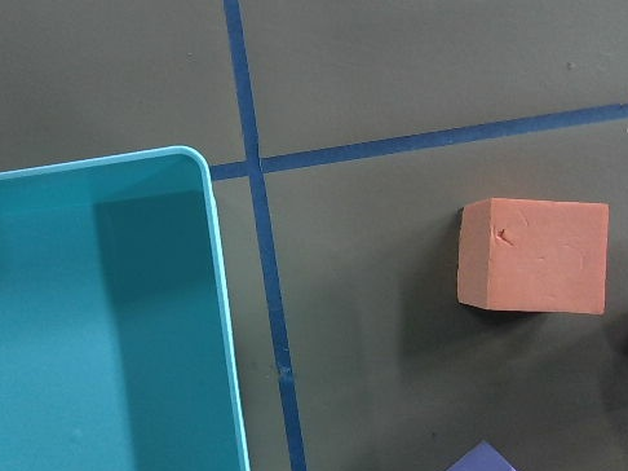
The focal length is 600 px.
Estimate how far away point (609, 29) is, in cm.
37.9
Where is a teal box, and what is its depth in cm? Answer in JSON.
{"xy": [30, 366], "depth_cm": 39.7}
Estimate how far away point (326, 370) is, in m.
0.39
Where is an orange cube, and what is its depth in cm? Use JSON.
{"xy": [533, 255], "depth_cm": 32.5}
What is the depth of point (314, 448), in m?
0.39
